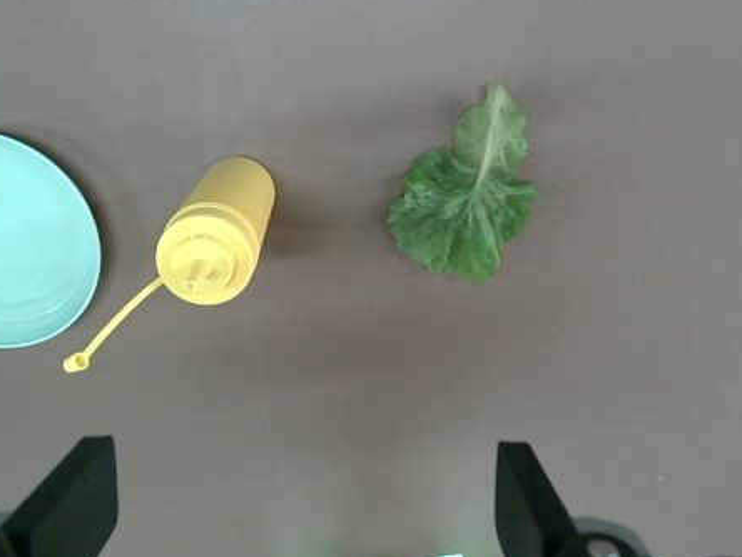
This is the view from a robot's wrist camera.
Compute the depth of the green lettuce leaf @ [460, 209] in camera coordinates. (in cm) Approximately 55.4 centimetres.
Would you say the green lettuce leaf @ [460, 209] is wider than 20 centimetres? No.
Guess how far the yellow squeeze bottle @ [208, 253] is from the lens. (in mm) It's roughly 396 millimetres from the lens.
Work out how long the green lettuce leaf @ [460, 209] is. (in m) That's around 0.157 metres.
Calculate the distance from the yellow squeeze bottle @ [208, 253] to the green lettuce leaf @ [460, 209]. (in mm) Straight line: 241 millimetres.
